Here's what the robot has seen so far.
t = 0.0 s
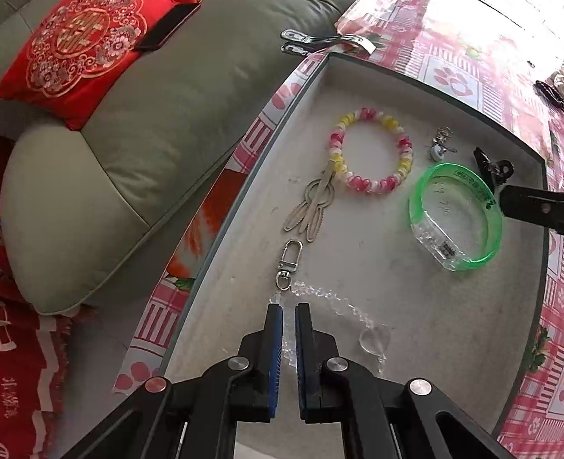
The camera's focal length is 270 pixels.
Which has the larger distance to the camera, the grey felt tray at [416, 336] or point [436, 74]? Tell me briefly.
I'd go with point [436, 74].
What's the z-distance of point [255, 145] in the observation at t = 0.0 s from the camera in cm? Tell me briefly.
Roughly 18.6 cm.
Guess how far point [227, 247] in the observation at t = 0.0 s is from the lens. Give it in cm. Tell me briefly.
The camera is 15.1 cm from point [227, 247] in the observation at t = 0.0 s.
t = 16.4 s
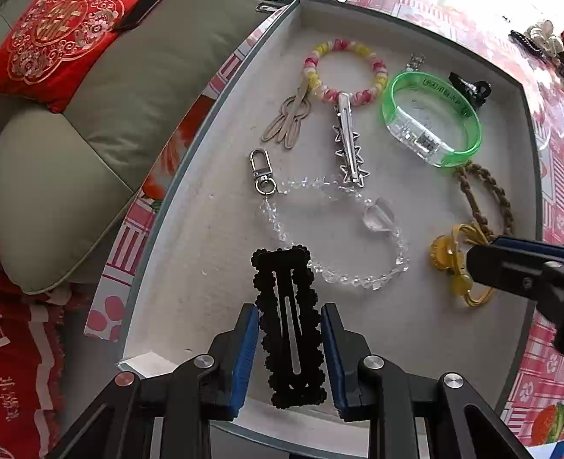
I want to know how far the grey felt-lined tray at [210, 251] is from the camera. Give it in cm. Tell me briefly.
I'd estimate 14.5 cm.
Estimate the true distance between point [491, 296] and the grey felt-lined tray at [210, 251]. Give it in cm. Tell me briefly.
Just about 17.8 cm.
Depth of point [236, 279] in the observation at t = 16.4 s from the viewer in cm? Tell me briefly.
Maybe 14.1 cm.
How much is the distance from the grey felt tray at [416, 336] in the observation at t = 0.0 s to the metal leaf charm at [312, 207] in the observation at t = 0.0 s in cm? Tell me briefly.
I get 10.8 cm.
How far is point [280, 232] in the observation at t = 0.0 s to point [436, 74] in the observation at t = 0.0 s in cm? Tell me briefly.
Somewhere around 23.3 cm.
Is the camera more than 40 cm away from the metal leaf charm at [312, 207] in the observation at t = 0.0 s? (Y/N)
N
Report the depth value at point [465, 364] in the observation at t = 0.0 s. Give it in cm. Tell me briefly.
I'd estimate 13.3 cm.
